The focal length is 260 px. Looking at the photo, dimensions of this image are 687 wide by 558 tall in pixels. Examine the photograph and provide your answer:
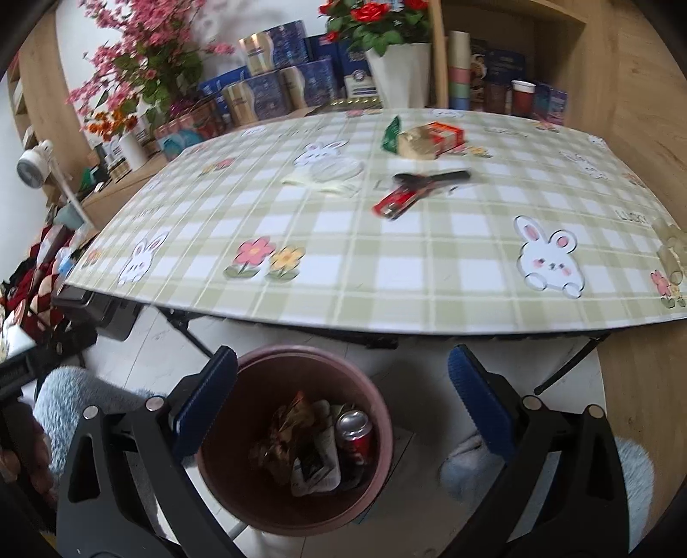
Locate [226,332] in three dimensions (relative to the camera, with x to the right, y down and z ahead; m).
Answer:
(-0.382, 0.185, 0.783)

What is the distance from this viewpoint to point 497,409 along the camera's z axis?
65 millimetres

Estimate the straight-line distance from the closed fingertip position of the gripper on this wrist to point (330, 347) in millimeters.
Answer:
566

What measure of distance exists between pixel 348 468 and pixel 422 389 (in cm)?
28.3

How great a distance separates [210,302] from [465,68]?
2.350 ft

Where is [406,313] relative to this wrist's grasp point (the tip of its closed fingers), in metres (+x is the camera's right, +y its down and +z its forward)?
(0.042, -0.010, 0.048)

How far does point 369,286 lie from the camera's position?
19.7 cm

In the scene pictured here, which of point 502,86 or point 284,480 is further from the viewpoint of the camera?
point 502,86

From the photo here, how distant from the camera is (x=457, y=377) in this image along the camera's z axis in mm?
98

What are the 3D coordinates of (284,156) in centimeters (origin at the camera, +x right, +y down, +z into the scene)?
(-9.9, -19.6, 39.9)

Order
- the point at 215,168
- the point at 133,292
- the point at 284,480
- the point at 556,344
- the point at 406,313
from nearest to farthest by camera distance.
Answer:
the point at 406,313 → the point at 133,292 → the point at 284,480 → the point at 215,168 → the point at 556,344

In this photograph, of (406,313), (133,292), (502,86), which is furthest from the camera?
(502,86)

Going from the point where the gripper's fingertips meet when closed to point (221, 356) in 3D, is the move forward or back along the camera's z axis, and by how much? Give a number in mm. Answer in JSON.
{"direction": "back", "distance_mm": 35}

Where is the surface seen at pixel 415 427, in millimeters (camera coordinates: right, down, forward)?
(158, 335, 499)

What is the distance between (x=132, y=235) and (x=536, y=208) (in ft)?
1.939

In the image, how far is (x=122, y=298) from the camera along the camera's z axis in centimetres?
24.4

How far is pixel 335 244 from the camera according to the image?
0.234 metres

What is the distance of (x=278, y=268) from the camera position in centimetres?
22.6

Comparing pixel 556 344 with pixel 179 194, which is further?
pixel 556 344

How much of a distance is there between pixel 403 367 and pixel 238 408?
399 millimetres

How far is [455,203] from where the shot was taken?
0.811ft

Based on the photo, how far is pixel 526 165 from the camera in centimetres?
29.0

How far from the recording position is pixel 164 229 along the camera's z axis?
324mm

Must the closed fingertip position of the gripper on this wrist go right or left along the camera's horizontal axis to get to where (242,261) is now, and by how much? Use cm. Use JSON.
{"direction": "left", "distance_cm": 9.8}

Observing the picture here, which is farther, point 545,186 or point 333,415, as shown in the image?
point 333,415

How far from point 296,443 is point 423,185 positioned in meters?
0.391

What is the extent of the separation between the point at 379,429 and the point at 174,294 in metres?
0.264
